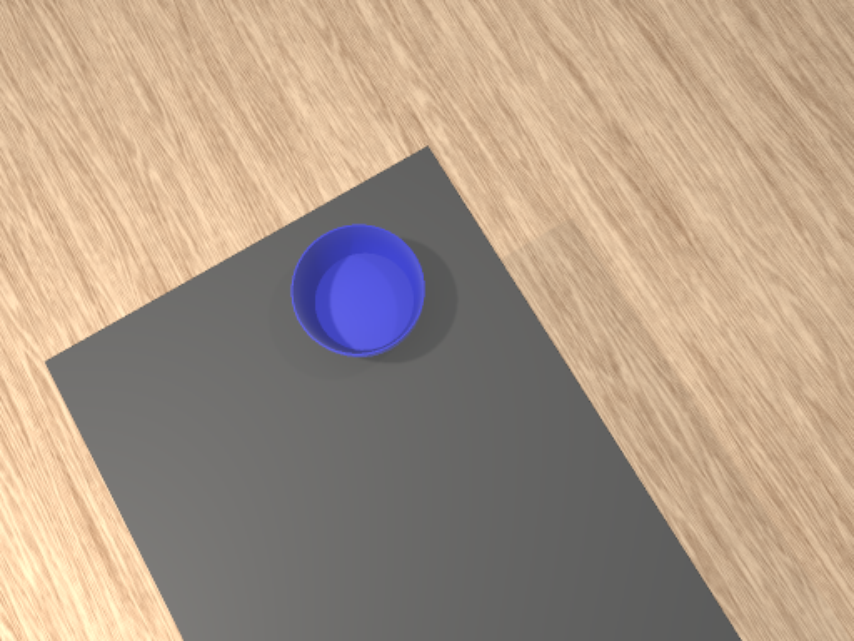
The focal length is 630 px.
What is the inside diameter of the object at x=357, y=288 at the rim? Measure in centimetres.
21
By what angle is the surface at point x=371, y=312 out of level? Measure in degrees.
0
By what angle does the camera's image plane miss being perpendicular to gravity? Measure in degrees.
9
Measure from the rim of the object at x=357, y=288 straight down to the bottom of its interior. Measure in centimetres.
10
